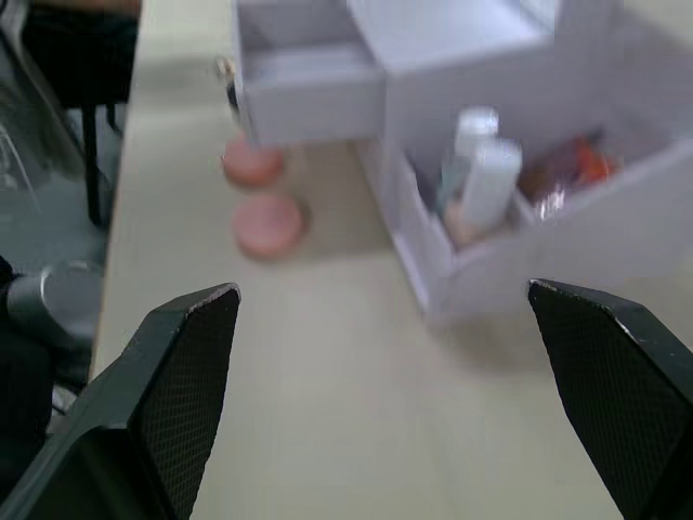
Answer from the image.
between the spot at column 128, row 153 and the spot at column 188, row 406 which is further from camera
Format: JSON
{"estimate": "spot at column 128, row 153"}
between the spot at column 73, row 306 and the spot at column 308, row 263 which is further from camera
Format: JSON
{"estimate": "spot at column 73, row 306"}
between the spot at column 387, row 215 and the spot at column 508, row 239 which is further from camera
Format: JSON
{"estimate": "spot at column 387, row 215"}
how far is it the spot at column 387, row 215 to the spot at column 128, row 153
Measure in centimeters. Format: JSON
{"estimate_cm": 26}
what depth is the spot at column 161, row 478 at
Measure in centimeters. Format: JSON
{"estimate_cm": 6}
